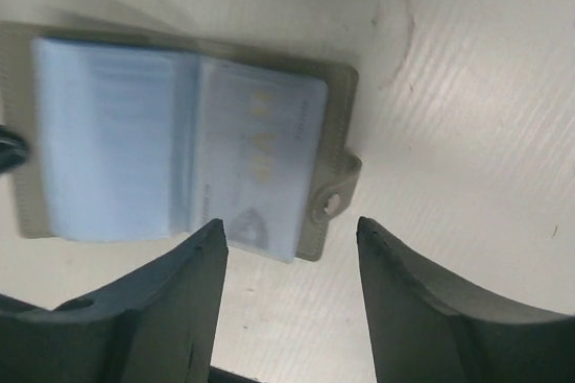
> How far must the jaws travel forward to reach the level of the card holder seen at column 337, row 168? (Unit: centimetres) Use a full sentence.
The forward distance from the fingertips along the gripper's axis to the card holder seen at column 337, row 168 is 5.5 cm.
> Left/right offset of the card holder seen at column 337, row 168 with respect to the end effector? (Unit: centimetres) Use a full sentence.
The sideways correction needed to align the end effector with the card holder seen at column 337, row 168 is 2.4 cm right.
